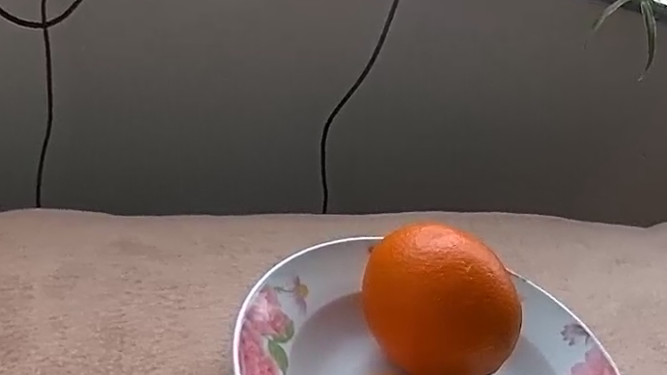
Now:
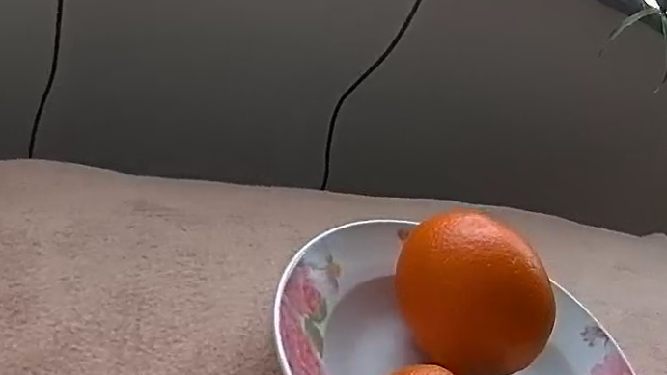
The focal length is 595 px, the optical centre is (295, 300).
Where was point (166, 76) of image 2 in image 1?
[156, 117]
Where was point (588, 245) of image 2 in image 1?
[585, 241]
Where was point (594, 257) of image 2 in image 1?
[590, 253]
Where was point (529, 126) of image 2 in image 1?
[525, 128]
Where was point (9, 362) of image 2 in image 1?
out of view
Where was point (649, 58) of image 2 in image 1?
[631, 44]
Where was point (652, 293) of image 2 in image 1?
[653, 284]
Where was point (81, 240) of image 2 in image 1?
[70, 281]
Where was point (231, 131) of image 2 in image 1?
[225, 163]
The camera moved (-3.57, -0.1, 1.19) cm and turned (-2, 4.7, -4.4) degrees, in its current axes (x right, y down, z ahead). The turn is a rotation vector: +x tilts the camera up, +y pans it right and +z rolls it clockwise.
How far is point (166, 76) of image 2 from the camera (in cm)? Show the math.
In image 1: (156, 117)
Lens distortion: too large to triangulate
Depth by eye ≈ 40.9 cm
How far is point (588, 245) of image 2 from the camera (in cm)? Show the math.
In image 1: (585, 241)
Lens distortion: too large to triangulate
Depth by eye ≈ 41.7 cm
